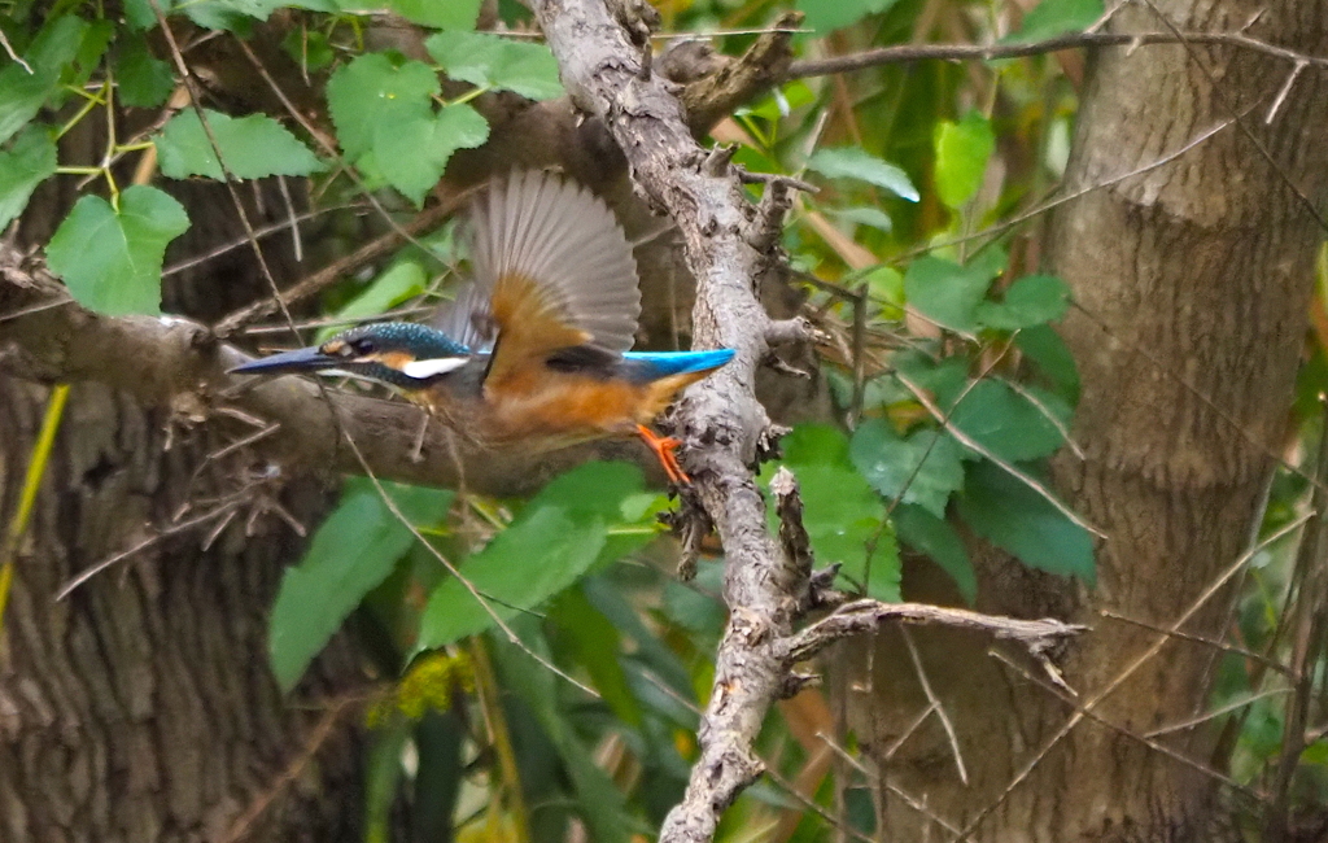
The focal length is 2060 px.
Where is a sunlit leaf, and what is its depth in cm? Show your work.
Location: (343, 569)
Opposite edges: (274, 673), (409, 488)
Size in pixels = √((409 - 274)² + (673 - 488)²) = 229 px
Actual size ≈ 8.2 cm
Depth = focal length · actual size / size in pixels = 2060 · 8.2 / 229 = 73.8 cm
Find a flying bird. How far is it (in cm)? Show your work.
Location: (528, 331)
Opposite edges: (232, 371), (730, 350)
Size in pixels = √((730 - 232)² + (371 - 350)²) = 498 px
Actual size ≈ 15.8 cm
Depth = focal length · actual size / size in pixels = 2060 · 15.8 / 498 = 65.4 cm
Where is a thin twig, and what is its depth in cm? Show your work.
Location: (935, 706)
Opposite edges: (901, 627), (966, 785)
Size in pixels = √((966 - 901)² + (785 - 627)²) = 171 px
Actual size ≈ 5.6 cm
Depth = focal length · actual size / size in pixels = 2060 · 5.6 / 171 = 67.5 cm
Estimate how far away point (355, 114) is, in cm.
68.4
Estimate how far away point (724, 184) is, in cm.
58.6
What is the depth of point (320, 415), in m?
0.712
